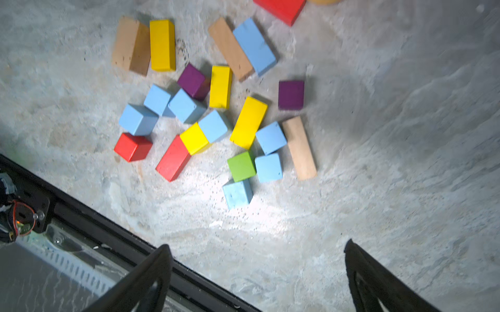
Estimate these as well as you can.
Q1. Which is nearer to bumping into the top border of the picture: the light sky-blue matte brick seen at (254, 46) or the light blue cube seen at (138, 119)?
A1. the light sky-blue matte brick

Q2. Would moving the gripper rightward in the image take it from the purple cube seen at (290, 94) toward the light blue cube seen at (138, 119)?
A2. no

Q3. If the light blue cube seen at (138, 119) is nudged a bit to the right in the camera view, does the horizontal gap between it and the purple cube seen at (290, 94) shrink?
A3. yes

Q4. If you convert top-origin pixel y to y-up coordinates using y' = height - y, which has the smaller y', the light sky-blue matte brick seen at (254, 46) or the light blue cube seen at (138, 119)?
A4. the light blue cube

